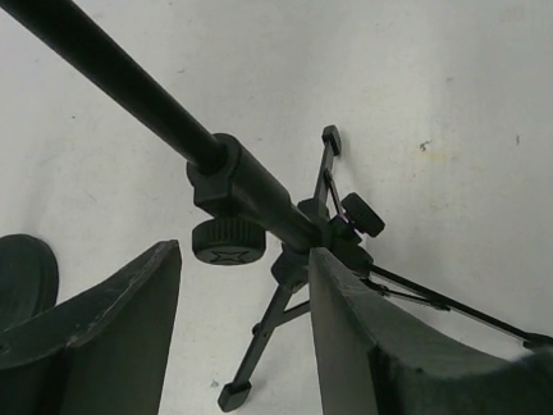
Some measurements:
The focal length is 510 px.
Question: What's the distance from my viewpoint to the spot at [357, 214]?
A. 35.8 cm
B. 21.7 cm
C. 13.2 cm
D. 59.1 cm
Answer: B. 21.7 cm

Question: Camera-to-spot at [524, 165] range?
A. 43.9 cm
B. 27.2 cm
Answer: B. 27.2 cm

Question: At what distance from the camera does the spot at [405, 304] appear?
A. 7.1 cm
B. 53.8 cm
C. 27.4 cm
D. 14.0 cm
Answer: C. 27.4 cm

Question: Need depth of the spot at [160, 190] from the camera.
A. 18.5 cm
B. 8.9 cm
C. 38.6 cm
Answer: C. 38.6 cm

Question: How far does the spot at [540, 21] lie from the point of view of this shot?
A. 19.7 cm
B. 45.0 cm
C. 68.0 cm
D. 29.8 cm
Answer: D. 29.8 cm

